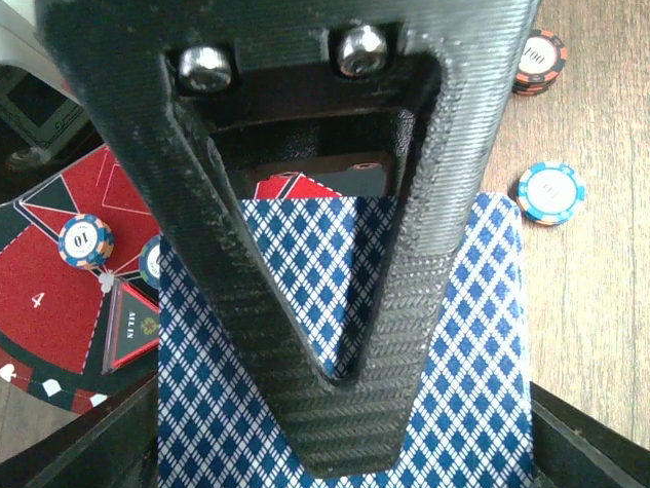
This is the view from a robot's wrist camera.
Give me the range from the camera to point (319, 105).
6.3 centimetres.

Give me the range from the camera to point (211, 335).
6.8 centimetres.

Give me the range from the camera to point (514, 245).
6.8 centimetres.

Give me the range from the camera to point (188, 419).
6.7 centimetres.

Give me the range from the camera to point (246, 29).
4.7 centimetres.

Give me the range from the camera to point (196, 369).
6.8 centimetres.

